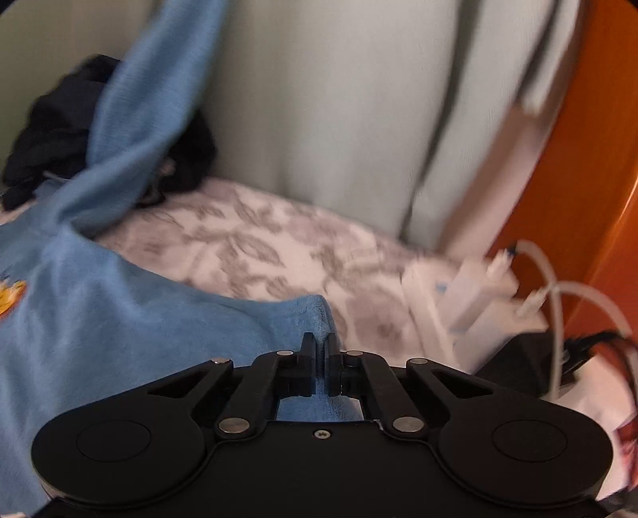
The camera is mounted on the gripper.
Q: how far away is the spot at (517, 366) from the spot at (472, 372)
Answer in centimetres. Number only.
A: 4.6
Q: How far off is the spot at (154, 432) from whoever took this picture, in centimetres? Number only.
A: 4.7
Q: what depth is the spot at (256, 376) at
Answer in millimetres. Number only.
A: 80
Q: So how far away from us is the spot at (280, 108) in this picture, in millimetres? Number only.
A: 276
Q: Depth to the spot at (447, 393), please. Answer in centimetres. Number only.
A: 6.5
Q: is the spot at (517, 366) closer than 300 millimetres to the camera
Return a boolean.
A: True
